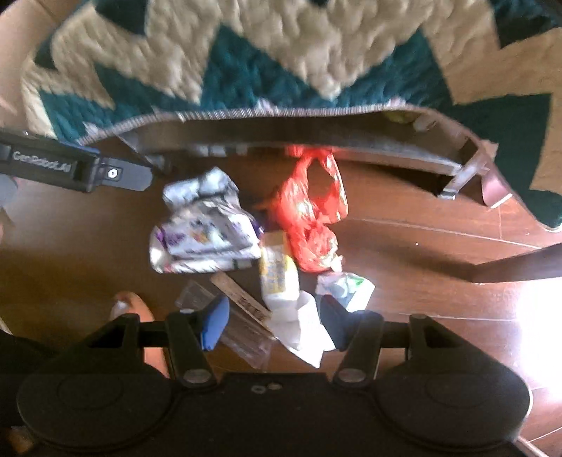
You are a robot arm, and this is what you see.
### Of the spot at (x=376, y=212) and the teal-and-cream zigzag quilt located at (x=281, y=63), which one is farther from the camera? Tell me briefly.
The farther one is the spot at (x=376, y=212).

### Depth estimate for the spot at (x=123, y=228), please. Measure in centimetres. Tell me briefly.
Roughly 52.3 cm.

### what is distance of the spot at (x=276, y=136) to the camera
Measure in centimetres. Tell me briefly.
It's about 35.8 cm away.

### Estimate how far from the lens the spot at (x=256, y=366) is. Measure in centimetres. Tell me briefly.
Close to 39.6 cm.

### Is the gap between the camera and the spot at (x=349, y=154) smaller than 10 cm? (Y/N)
N

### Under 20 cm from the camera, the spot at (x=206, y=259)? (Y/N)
N

